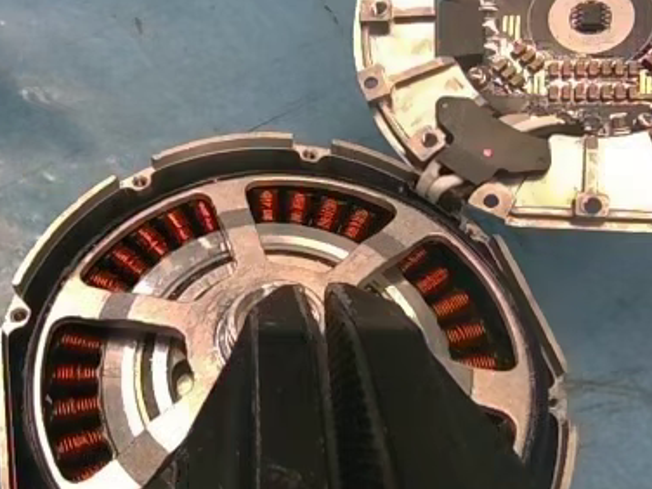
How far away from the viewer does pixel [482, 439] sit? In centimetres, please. 6.9 cm
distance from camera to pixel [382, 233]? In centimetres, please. 12.7 cm
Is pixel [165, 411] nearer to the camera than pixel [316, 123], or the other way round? pixel [165, 411]
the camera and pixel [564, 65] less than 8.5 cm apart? no
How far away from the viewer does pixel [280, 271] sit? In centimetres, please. 12.1 cm
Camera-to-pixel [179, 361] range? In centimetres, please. 11.4 cm
